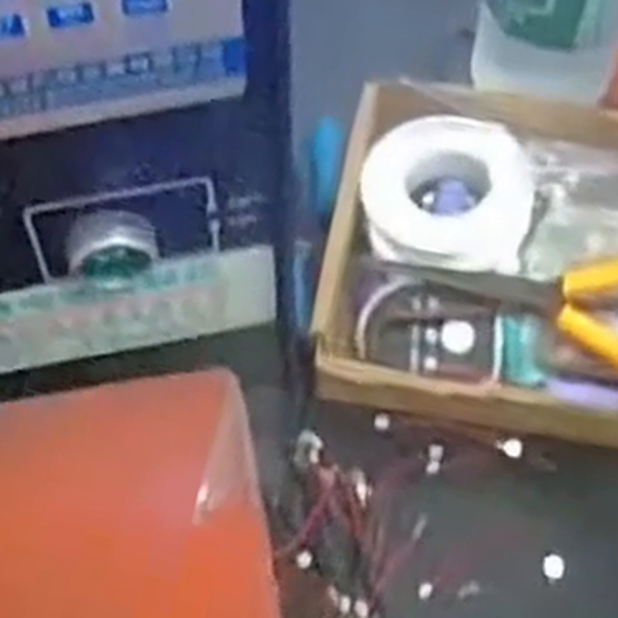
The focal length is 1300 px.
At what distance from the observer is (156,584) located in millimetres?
425

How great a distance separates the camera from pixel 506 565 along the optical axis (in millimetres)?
515

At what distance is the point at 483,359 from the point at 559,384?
0.104ft

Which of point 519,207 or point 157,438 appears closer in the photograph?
point 157,438

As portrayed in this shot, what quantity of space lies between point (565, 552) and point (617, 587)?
0.076 ft

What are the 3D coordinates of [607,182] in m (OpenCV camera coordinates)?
(0.126, -0.053, 0.556)

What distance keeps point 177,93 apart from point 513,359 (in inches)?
8.45

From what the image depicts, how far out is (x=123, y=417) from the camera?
435mm

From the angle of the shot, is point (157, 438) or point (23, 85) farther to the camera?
point (157, 438)

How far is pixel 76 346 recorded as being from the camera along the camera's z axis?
1.630ft

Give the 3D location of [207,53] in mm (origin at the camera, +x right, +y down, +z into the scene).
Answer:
(-28, -71, 363)

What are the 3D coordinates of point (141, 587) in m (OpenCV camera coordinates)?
(-0.055, 0.091, 0.424)

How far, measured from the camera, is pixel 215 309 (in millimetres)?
484

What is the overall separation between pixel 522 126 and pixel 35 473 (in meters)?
0.27

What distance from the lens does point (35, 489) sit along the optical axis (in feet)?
1.38

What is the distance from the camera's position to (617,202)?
21.70 inches

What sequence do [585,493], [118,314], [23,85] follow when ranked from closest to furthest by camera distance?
1. [23,85]
2. [118,314]
3. [585,493]

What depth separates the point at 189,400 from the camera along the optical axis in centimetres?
44.2

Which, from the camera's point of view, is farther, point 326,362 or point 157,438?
point 326,362

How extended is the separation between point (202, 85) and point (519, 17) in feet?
0.72

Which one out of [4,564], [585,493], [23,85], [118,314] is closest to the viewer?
[23,85]

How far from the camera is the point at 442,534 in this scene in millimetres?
520

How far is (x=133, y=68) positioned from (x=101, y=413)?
12.5cm
